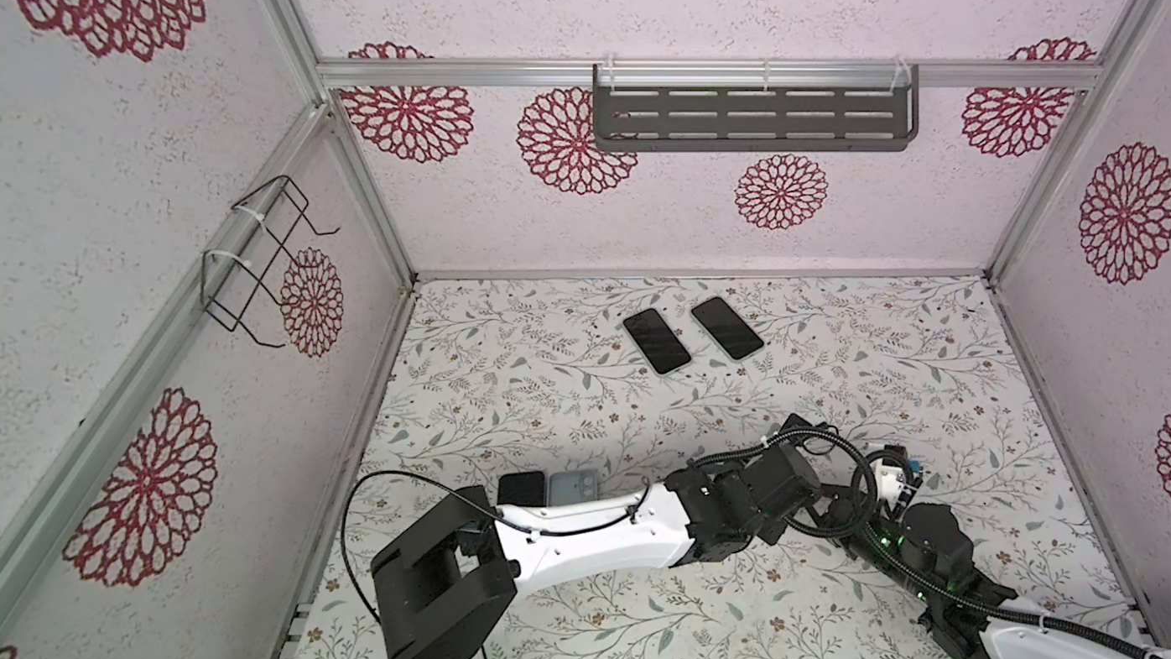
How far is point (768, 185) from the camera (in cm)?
113.8
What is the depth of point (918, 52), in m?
0.942
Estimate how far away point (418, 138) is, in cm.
103.9
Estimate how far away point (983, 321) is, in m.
1.168
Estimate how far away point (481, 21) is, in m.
0.894
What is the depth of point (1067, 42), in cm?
93.1
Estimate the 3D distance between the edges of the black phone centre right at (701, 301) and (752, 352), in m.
0.144
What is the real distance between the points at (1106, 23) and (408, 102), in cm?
105.7
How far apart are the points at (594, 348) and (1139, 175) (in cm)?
88.9
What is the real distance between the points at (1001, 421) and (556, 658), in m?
0.778
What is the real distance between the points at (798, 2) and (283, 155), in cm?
75.4
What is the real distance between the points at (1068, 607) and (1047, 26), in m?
0.825
